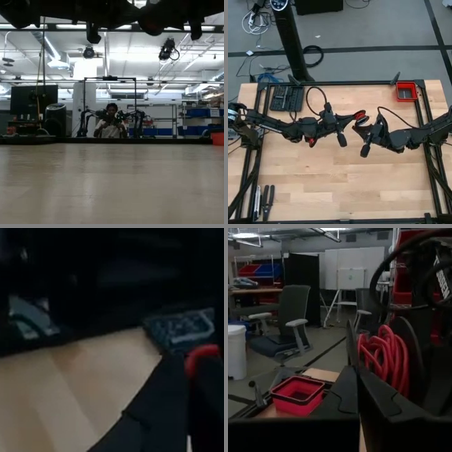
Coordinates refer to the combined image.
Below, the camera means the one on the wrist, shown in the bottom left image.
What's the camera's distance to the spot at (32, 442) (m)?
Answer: 0.459
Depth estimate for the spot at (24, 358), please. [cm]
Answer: 60.0
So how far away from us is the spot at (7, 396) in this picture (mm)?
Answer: 528
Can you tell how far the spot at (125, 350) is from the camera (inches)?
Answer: 24.0
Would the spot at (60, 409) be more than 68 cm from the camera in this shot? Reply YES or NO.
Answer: NO
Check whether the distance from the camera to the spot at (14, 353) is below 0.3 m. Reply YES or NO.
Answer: NO
